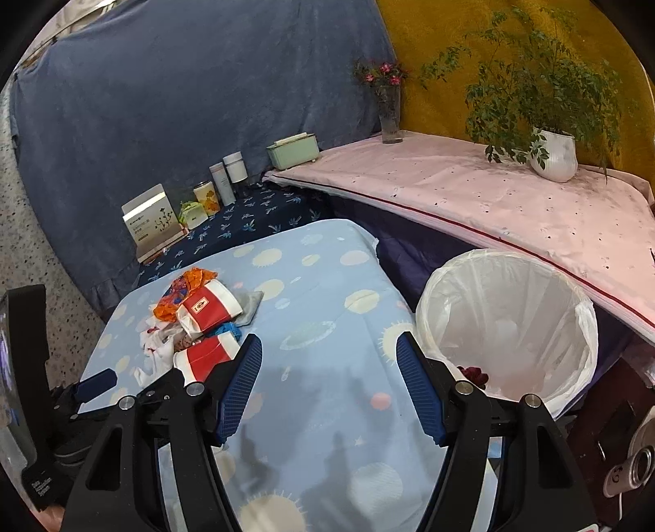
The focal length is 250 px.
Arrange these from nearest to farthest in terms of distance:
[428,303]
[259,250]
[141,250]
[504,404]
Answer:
[504,404] < [428,303] < [259,250] < [141,250]

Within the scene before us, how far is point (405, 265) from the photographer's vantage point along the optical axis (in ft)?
2.63

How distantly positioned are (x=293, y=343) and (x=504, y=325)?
1.183 feet

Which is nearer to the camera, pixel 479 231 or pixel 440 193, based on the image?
pixel 479 231

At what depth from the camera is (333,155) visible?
98.4cm

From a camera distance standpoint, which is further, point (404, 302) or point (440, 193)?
point (440, 193)

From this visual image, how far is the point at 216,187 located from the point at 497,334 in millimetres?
1091

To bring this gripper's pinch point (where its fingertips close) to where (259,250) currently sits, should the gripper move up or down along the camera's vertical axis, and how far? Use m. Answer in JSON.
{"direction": "up", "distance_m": 0.089}

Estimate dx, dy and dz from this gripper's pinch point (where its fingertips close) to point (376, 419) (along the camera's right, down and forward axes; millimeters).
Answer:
(43, 99, 78)

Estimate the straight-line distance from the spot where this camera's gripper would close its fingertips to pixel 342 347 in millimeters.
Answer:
165

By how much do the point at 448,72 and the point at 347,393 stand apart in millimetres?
1127

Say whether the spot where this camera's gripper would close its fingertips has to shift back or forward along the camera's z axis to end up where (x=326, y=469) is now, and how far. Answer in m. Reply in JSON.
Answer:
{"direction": "forward", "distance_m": 0.048}

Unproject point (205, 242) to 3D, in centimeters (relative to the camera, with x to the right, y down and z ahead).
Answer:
(-39.9, -10.6, 74.3)

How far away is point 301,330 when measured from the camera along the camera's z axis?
1.056 feet

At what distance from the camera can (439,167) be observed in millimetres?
614

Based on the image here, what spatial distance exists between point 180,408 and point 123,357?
0.47 meters

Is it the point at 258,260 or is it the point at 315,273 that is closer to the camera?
the point at 315,273

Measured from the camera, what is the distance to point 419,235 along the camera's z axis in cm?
68.5

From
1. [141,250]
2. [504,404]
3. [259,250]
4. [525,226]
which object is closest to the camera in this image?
[504,404]

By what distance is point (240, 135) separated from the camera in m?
0.92

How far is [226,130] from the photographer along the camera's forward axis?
87.8 centimetres

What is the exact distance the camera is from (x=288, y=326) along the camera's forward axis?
1.094 ft

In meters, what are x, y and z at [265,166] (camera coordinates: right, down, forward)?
(-0.288, -0.492, 1.054)

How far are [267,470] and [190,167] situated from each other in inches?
42.30

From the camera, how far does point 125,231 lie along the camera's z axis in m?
0.78

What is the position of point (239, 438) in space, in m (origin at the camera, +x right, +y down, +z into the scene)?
(-0.095, 0.172, 0.214)

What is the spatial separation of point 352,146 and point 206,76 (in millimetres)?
740
